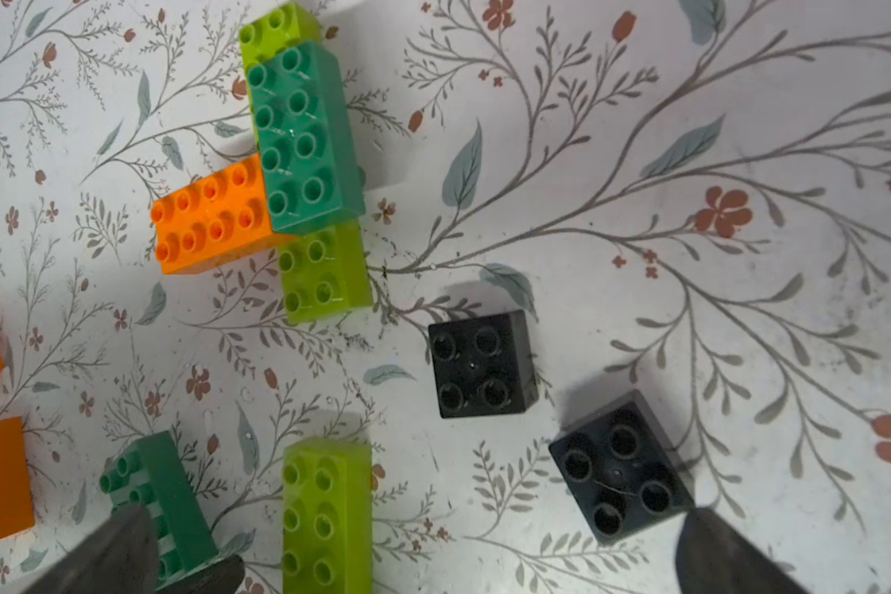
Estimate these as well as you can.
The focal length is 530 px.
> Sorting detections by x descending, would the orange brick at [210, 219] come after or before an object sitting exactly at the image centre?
after
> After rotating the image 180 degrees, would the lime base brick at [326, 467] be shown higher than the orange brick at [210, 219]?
yes
